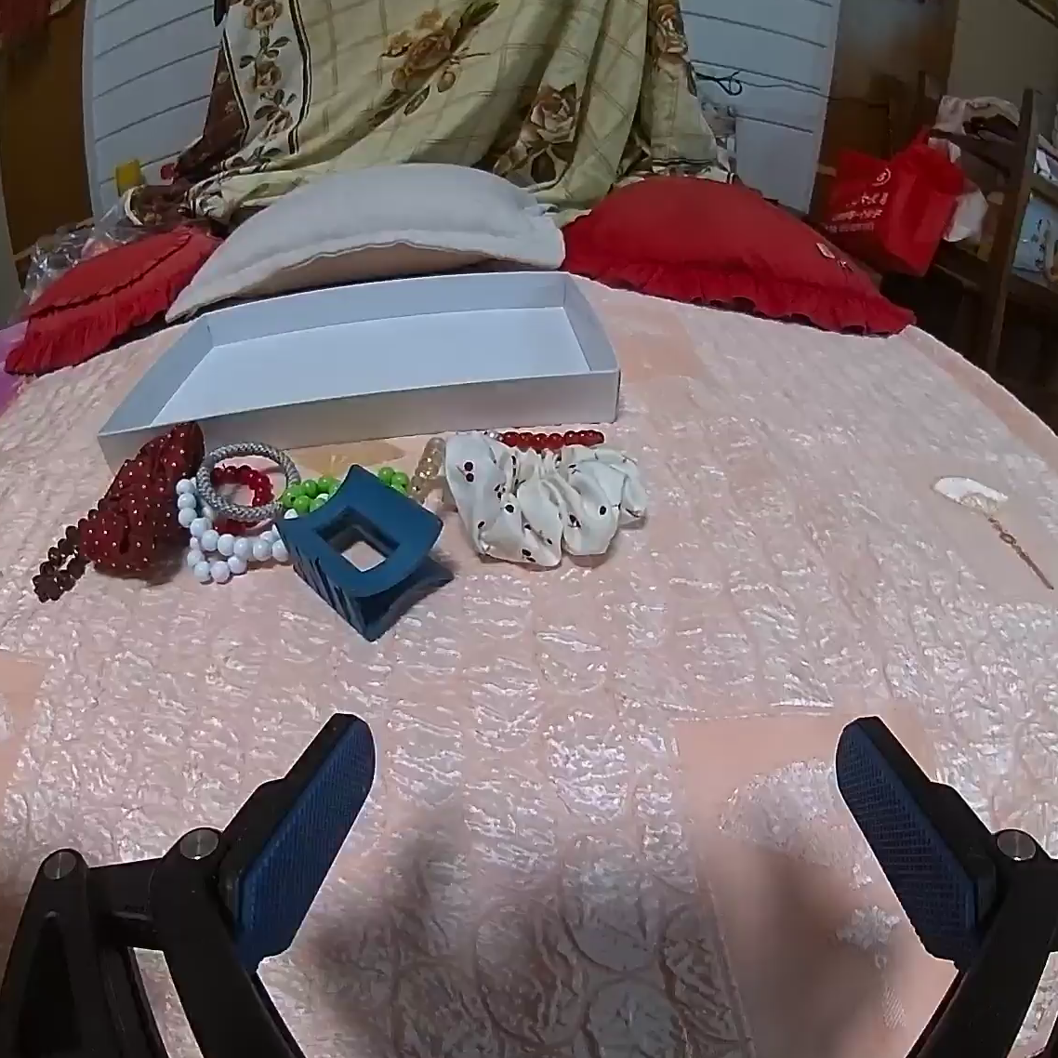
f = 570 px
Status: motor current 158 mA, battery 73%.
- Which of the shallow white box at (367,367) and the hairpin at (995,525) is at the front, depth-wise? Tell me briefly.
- The hairpin is in front.
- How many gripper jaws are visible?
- Two gripper jaws.
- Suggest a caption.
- A gripper faces a row of hair accessories and bracelets beside an empty box.
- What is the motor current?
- The motor current is 158 mA.
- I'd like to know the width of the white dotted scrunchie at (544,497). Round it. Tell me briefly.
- roughly 9 centimeters
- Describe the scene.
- Hair accessories and beaded bracelets lie on a shiny pink quilted cover in front of an empty white box. Red and pale pillows sit behind the box, with a floral plaid cloth draped in the background. Two black gripper jaws with blue pads reach in from the bottom.
